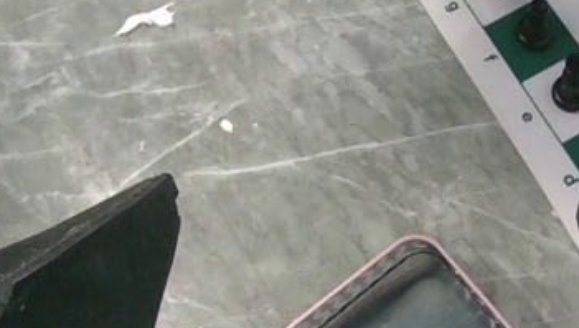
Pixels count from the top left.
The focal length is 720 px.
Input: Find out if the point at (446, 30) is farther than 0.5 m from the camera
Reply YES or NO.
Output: NO
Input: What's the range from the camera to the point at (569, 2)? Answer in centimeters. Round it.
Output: 35 cm
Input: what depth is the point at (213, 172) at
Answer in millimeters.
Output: 377 mm
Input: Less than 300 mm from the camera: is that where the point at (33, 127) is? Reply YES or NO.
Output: NO
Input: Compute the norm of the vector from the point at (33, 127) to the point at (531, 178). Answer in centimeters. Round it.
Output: 27 cm
